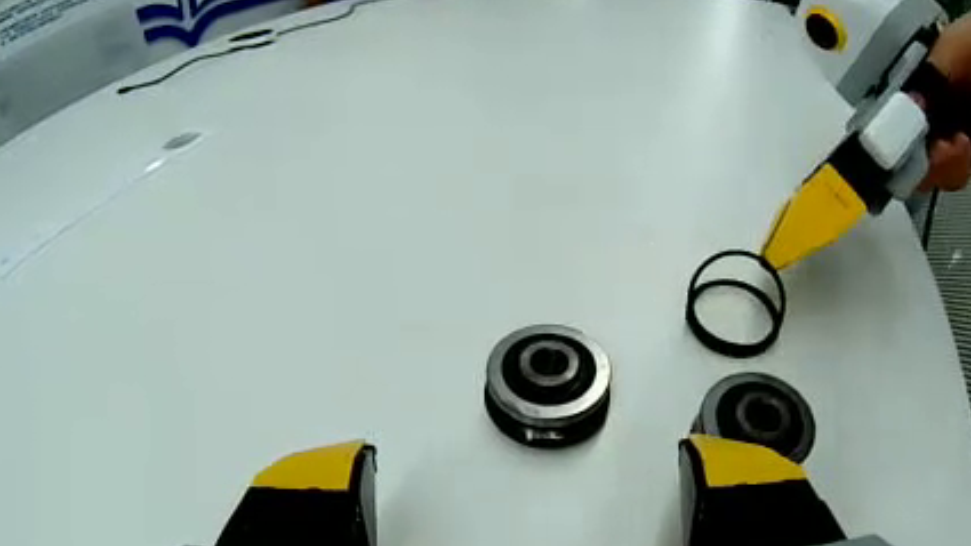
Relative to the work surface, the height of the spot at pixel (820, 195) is 0.058 m.
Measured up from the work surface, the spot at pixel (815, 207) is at 0.054 m.
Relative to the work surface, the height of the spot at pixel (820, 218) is 0.051 m.
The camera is 0.147 m above the work surface.
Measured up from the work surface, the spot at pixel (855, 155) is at 0.074 m.
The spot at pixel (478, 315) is 0.000 m above the work surface.
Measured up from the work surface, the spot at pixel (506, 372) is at 0.019 m.
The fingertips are 0.033 m off the work surface.
